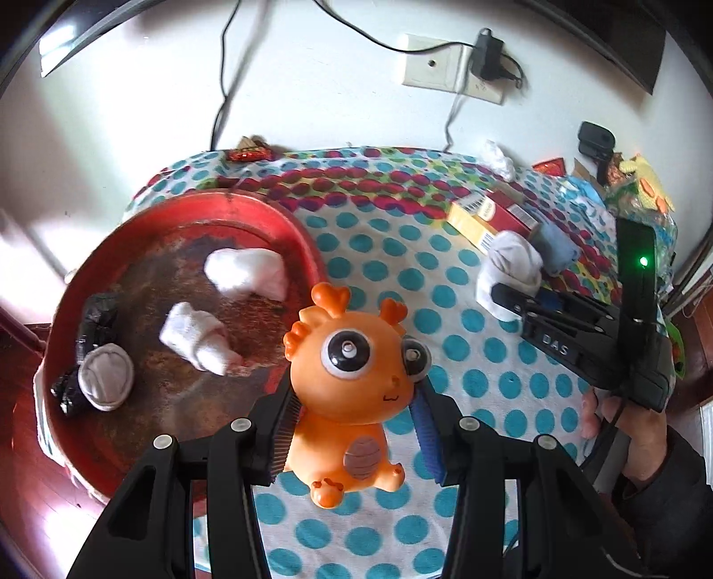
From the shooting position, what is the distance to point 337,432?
0.297 feet

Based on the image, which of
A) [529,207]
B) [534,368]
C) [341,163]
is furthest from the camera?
[341,163]

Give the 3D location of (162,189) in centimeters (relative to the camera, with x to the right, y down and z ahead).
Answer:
(-26.8, -15.8, 28.9)

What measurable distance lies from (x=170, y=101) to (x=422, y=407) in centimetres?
48.3

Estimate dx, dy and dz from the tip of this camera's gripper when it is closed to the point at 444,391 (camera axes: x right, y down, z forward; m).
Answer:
(0.069, 0.034, 0.066)

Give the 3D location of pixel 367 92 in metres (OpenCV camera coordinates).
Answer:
(0.018, -0.303, 0.309)

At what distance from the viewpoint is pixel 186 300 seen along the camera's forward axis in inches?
8.95

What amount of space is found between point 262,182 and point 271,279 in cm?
18.8

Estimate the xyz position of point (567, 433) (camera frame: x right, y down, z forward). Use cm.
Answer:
(19.2, 11.8, 17.2)

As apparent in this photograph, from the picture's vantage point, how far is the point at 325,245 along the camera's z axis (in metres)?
0.268

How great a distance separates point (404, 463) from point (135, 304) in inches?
11.50

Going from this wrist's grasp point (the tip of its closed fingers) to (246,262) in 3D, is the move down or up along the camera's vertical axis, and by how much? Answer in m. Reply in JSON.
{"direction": "up", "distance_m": 0.067}

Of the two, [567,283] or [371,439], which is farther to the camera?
[567,283]

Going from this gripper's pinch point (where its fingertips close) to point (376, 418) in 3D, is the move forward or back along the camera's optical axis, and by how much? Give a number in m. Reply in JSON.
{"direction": "back", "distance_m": 0.043}

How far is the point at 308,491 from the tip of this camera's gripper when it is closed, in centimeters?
10.1

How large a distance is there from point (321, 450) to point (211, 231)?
0.276 metres

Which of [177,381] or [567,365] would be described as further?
[177,381]

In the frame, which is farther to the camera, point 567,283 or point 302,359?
point 567,283

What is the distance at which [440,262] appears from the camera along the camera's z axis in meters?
0.265

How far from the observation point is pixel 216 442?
6.3 centimetres

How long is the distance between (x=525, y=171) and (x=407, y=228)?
0.333 m

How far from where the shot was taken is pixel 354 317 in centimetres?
10.2

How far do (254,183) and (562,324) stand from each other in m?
0.370

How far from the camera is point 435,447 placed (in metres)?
0.070

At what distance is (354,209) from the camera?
0.298 meters

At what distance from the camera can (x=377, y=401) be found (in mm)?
85

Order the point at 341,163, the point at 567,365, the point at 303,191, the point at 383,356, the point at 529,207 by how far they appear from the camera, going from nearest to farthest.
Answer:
the point at 383,356 < the point at 567,365 < the point at 529,207 < the point at 303,191 < the point at 341,163
